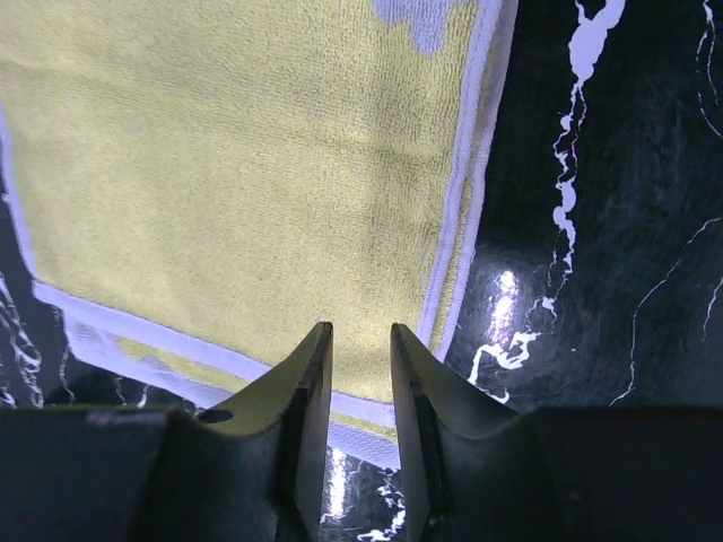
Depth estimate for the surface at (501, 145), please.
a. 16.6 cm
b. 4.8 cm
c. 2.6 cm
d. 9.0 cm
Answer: a
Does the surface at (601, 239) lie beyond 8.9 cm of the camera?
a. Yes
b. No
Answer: a
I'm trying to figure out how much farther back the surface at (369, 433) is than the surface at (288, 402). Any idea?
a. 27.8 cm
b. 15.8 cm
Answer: b
